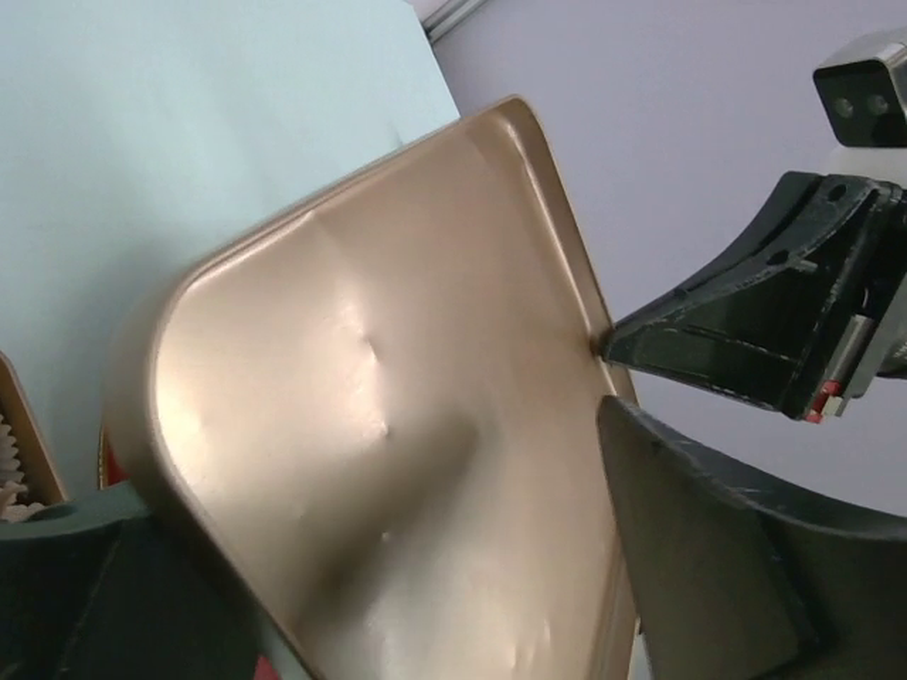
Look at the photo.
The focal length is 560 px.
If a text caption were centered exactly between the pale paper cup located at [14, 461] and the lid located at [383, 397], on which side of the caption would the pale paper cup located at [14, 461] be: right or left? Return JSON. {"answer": "left"}
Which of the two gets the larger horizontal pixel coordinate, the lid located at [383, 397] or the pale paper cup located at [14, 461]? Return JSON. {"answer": "the lid"}
